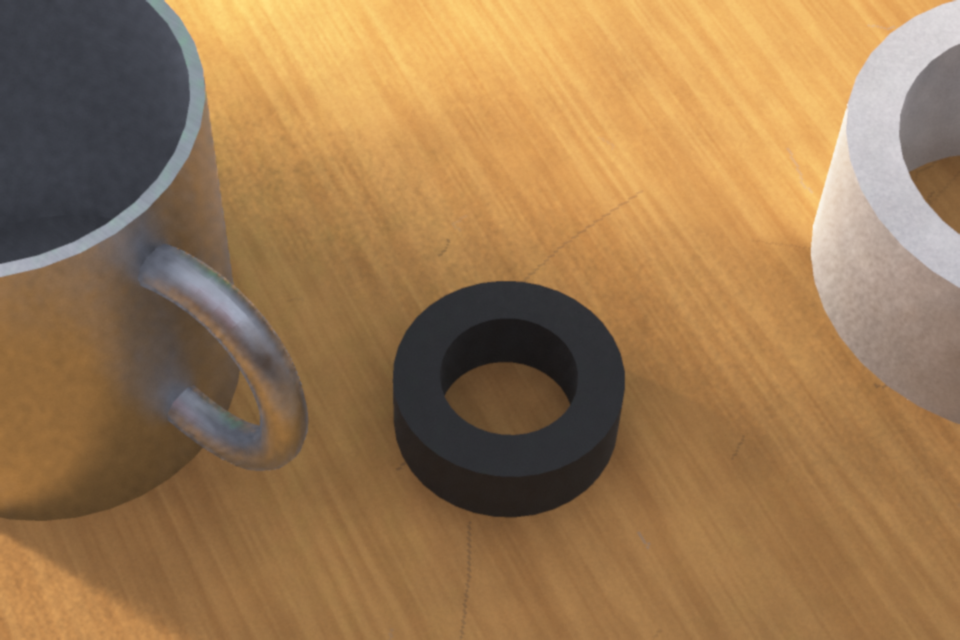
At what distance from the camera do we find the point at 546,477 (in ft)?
1.388

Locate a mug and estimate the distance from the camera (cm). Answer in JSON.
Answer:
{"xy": [106, 295], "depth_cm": 37.3}

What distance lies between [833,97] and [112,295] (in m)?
0.224

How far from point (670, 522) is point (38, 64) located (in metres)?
0.179

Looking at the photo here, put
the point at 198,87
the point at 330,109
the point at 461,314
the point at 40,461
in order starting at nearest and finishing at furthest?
the point at 198,87, the point at 40,461, the point at 461,314, the point at 330,109

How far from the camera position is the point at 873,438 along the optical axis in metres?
0.450

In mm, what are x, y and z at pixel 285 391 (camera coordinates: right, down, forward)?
(-39, 14, 377)

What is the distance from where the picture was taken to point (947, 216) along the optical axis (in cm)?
48.9

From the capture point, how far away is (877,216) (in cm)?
42.8

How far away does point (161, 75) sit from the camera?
1.358 feet

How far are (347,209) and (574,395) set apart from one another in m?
0.083

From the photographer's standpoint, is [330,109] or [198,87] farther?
[330,109]

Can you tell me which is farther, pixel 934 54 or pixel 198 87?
pixel 934 54

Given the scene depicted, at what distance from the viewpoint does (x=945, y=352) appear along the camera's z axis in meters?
0.435

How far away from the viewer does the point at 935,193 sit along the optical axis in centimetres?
49.3

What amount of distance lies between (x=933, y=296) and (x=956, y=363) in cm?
2.1

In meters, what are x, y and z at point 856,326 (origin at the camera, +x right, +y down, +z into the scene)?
(0.091, 0.002, 0.457)

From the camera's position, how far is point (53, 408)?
1.295ft
